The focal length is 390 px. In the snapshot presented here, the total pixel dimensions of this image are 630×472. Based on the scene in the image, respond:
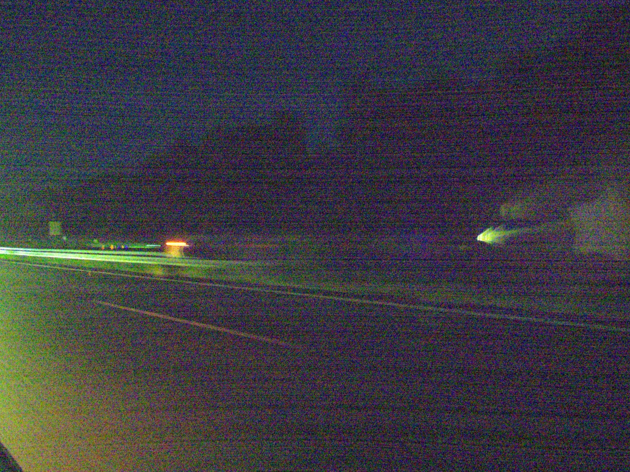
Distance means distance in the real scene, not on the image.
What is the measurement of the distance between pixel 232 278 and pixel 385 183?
28.3 m

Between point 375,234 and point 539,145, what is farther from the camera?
point 375,234

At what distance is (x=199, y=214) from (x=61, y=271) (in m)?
35.5

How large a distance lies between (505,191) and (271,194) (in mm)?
26518

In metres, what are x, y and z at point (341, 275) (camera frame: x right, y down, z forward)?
(0.75, 1.11, 11.52)

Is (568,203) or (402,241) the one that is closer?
(568,203)

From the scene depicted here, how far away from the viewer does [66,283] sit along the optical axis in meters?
14.2

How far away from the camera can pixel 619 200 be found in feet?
91.1

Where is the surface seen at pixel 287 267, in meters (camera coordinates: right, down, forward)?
(-0.93, 1.00, 12.94)

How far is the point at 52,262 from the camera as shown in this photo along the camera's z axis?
25.6 meters

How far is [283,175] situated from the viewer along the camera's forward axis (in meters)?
44.7

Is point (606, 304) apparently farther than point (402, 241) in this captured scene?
No

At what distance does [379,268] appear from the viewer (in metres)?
11.1

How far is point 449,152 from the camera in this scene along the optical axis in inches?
1347

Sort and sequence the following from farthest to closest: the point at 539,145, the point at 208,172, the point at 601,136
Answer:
1. the point at 208,172
2. the point at 539,145
3. the point at 601,136

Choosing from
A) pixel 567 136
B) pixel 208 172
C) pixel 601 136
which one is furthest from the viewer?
pixel 208 172

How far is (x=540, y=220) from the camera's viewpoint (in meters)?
29.8

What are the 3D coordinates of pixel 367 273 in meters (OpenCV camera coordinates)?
(1.47, 1.02, 11.22)

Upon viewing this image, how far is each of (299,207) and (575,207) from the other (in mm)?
23935

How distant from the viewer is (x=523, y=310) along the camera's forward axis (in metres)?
8.13

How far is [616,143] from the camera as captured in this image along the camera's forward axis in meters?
26.4

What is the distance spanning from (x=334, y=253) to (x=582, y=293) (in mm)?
7107

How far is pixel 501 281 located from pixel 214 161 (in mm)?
53544
